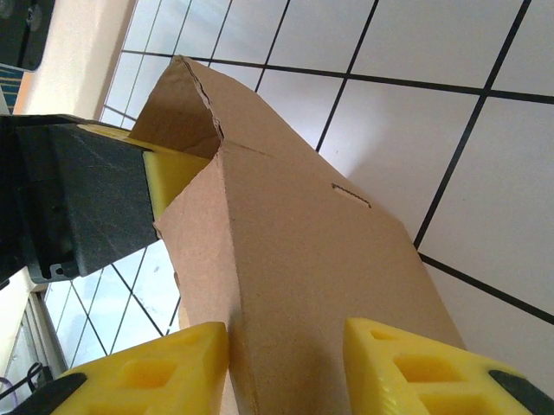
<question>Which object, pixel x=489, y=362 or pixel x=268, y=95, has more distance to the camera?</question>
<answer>pixel x=268, y=95</answer>
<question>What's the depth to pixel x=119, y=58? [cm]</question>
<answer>60.7</answer>
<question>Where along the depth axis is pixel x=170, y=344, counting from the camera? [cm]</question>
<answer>7.5</answer>
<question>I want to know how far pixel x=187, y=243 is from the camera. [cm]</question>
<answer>11.2</answer>
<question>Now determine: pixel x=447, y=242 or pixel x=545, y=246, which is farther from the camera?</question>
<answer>pixel x=447, y=242</answer>
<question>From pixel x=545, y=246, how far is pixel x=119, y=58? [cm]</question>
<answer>67.2</answer>
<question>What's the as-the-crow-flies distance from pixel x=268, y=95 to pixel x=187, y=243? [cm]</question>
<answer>23.5</answer>
